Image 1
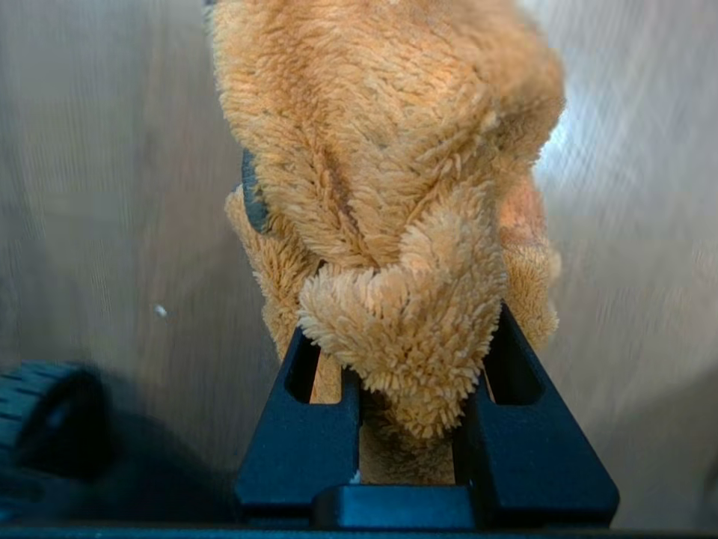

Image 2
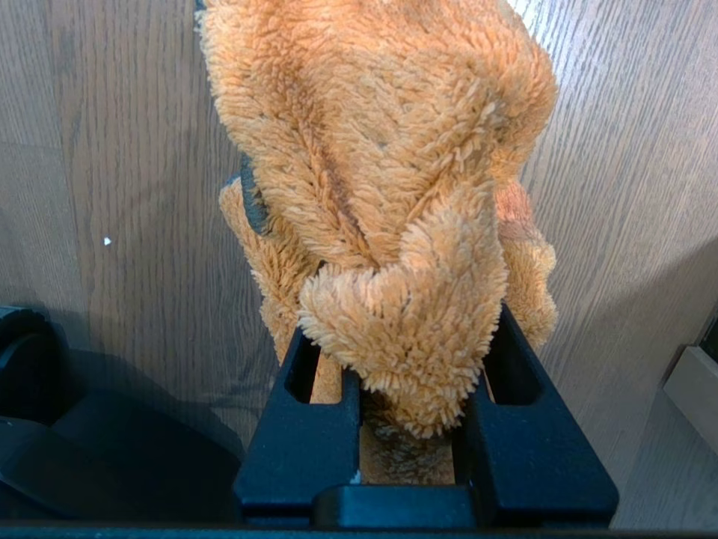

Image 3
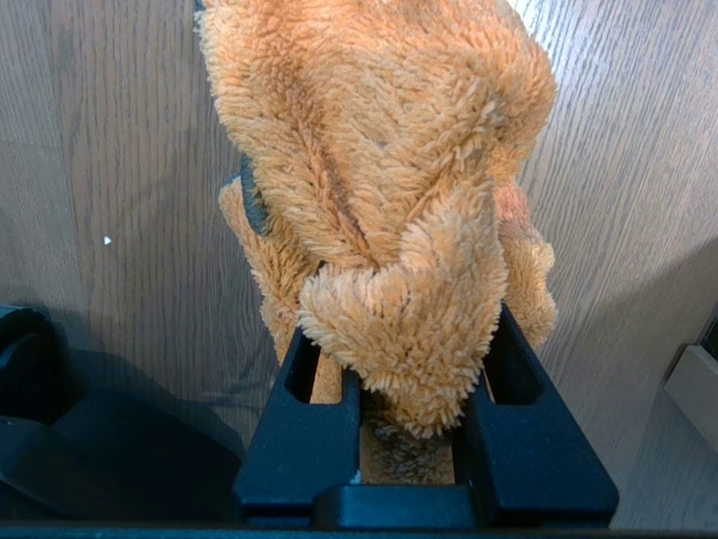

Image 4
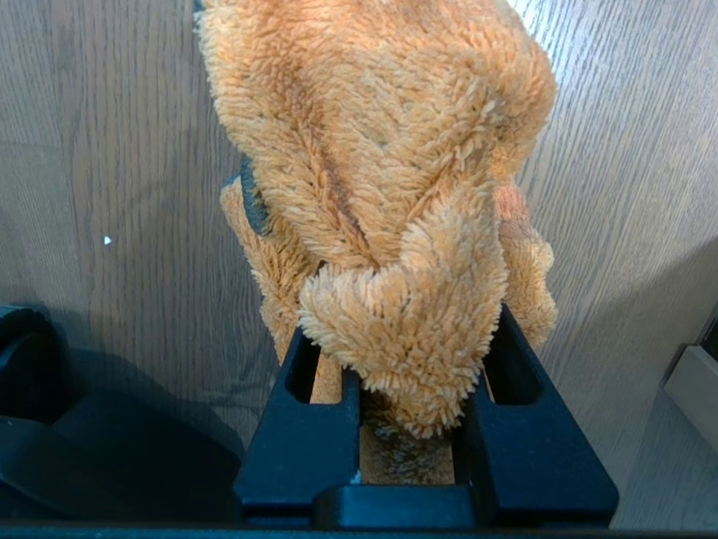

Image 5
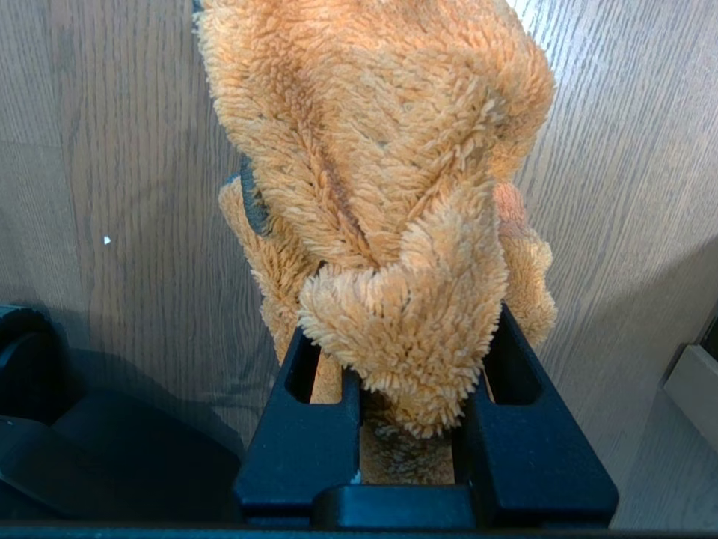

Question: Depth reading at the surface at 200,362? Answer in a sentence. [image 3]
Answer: I'd say 50.5 cm.

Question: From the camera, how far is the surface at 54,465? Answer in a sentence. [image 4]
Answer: It's about 31.5 cm away.

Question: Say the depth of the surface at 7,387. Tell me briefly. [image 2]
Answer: Roughly 40.9 cm.

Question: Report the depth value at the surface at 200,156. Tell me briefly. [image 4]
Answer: Looks like 41.7 cm.

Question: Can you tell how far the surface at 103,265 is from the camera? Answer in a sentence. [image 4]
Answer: I'd say 46.1 cm.

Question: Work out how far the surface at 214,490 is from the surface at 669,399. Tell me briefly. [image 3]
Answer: Roughly 50.6 cm.

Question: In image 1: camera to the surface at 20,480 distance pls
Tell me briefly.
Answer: Around 34.7 cm.

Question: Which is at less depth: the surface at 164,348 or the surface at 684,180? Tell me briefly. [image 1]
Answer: The surface at 684,180, by the look of it.

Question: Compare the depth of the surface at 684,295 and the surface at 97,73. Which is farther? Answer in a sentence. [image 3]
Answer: The surface at 684,295 is further away.

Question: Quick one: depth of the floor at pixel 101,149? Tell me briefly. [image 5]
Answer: Looks like 41.5 cm.

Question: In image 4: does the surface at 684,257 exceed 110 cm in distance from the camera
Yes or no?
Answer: No

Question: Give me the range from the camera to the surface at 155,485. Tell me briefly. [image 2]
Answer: Looks like 40.0 cm.

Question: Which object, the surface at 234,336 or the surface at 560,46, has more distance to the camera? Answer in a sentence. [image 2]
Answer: It would be the surface at 234,336.

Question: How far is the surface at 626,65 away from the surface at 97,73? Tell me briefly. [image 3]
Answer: Roughly 43.3 cm in a straight line.

